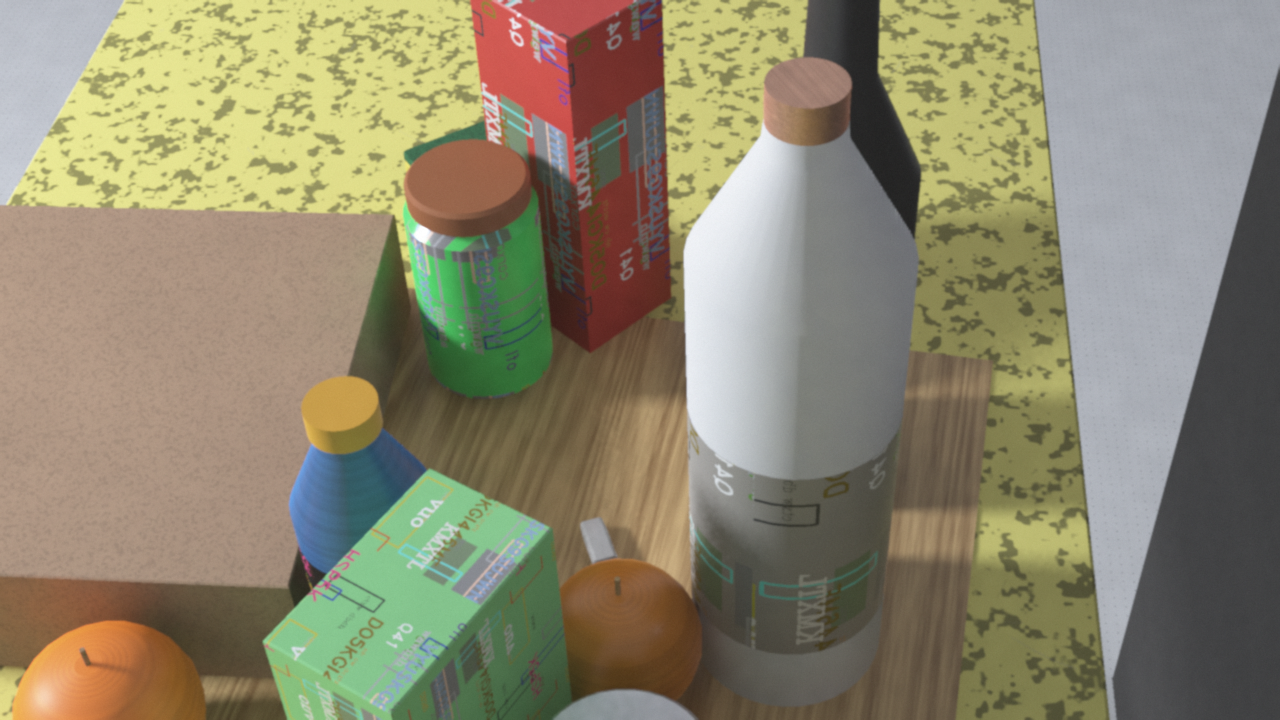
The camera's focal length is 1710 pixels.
The jar at x=478, y=268 is roughly 2.6 inches across.
In the comparison between the jar at x=478, y=268 and the bottle at x=795, y=398, the closer to the camera is the bottle.
From one end to the other, the jar at x=478, y=268 is roughly 5.4 inches.
To grasp the bottle at x=795, y=398, the gripper must open about 3.3 inches.
From the look of it, the plug at x=597, y=540 is 32.9 inches from the camera.
